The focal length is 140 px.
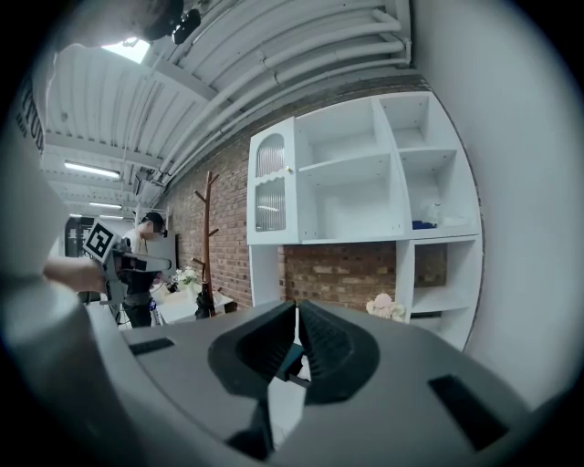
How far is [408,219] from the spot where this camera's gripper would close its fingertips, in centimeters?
48.5

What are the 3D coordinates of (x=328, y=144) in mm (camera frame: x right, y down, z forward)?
(198, -544, 758)

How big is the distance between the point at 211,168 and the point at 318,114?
5.104 ft

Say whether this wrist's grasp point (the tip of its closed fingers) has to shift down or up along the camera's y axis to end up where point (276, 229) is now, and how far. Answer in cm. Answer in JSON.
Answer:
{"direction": "up", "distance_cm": 6.6}

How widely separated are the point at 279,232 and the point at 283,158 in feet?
1.155

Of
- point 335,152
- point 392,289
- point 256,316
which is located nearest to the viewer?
point 256,316

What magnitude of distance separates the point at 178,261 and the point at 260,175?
92.92 inches

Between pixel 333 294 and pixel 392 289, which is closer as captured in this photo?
pixel 392 289

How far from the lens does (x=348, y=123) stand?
60.3cm

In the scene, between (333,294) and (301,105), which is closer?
(333,294)

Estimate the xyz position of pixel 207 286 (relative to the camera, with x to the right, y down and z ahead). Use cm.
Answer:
(-52.5, 32.4, 70.7)

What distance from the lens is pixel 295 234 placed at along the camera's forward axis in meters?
0.556

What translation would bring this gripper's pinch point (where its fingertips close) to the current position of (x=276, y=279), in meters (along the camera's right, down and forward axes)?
(-0.122, 0.252, 0.752)

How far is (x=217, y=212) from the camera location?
1.363 m

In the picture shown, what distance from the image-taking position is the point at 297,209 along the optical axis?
21.97 inches

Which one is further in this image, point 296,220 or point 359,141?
point 359,141

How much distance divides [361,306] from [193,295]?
1327mm

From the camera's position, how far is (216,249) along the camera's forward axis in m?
1.346

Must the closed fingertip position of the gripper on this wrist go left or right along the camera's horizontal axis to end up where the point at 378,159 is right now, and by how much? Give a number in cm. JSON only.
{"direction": "right", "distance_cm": 33.2}

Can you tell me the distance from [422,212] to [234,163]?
1597 millimetres

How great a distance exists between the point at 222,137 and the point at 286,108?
0.916m

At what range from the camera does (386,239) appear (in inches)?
16.52

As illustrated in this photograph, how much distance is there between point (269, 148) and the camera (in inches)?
25.77

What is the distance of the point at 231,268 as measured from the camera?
48.12 inches

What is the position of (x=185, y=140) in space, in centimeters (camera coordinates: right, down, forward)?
(-141.3, -117.4, 129.2)

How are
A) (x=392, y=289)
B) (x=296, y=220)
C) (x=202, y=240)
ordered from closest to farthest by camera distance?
(x=296, y=220)
(x=392, y=289)
(x=202, y=240)

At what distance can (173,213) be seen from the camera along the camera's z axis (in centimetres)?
213.0
